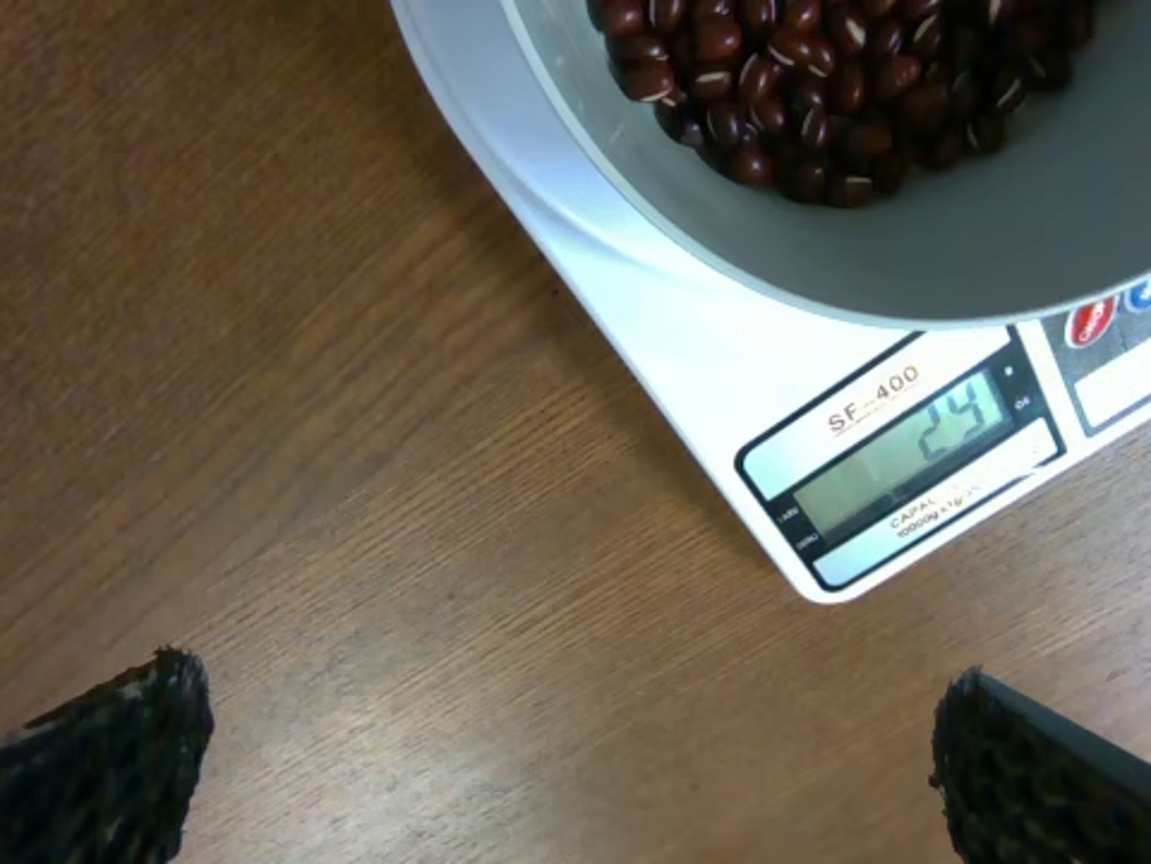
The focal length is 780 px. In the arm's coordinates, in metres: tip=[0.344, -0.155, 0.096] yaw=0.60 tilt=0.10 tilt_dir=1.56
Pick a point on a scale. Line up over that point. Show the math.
Scale: at (869, 433)
Where the gripper would land: (558, 415)
Gap right in the image ≈ 0.071 m
Gap up in the image ≈ 0.002 m
Image right, in the arm's axes = (cos(yaw), sin(yaw)) = (cos(0.60), sin(0.60)) = (0.825, 0.565)
Image up, in the arm's axes = (-sin(yaw), cos(yaw)) = (-0.565, 0.825)
Move = gap right × image right + gap up × image up = 0.071 × (0.825, 0.565) + 0.002 × (-0.565, 0.825) = (0.057, 0.042) m
Goal = tip + move = (0.344, -0.155) + (0.057, 0.042) = (0.401, -0.113) m
Distance to move = √(0.057² + 0.042²) = 0.071 m
Lined up to begin with (within 0.02 m)? 0.071 ≥ 0.02, so no
